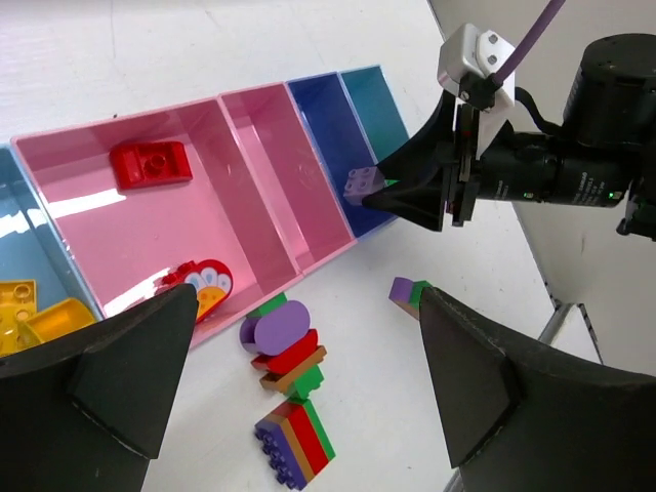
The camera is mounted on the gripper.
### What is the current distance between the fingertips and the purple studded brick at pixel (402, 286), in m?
0.381

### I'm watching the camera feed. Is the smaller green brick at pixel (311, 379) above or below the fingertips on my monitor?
below

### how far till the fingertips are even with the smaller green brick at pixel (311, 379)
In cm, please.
6.6

